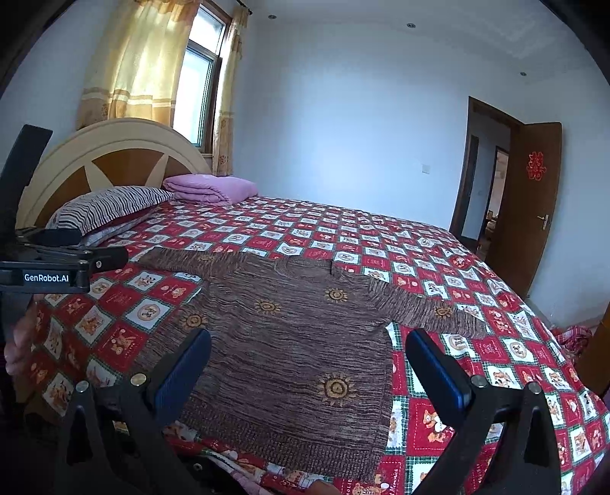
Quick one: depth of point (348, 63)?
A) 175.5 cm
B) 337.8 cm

A

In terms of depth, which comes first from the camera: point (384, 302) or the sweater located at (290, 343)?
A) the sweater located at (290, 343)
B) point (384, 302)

A

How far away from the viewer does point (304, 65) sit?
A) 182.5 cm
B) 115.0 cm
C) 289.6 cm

A

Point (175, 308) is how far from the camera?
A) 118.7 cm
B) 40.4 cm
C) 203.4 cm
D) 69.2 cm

B

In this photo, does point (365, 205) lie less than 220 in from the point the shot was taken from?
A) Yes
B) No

A

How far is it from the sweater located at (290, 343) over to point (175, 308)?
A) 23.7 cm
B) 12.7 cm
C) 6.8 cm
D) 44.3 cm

A

